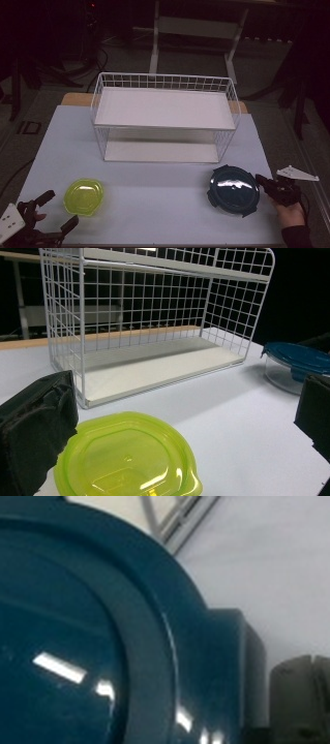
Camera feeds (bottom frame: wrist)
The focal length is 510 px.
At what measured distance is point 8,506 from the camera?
0.523 ft

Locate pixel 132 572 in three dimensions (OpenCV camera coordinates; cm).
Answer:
(-0.7, -1.1, 12.3)

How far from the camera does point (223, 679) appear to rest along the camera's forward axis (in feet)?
0.316

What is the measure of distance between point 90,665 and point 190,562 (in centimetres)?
13.0

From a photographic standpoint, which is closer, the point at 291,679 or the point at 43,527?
the point at 291,679

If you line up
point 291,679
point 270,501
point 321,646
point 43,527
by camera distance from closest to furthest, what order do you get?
point 291,679 → point 43,527 → point 321,646 → point 270,501

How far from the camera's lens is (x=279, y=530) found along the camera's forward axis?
0.747 ft

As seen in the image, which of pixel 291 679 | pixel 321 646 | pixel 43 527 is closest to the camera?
pixel 291 679

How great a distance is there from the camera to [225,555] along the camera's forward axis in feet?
0.734

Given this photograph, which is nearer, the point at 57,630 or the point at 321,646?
the point at 57,630

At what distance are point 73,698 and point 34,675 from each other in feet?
0.033

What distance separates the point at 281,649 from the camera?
186 millimetres

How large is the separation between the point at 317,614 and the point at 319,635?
0.035 ft

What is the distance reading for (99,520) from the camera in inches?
5.58

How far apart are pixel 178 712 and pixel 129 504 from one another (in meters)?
0.160

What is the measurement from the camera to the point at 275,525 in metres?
0.230

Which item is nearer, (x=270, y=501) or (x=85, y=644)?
(x=85, y=644)

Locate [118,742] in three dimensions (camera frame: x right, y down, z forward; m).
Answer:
(-0.008, 0.022, 0.093)

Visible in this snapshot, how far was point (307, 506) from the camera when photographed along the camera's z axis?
234 mm

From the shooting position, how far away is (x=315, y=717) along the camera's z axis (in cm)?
8.1

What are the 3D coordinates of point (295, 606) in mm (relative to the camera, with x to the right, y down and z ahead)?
(52, -5, 197)
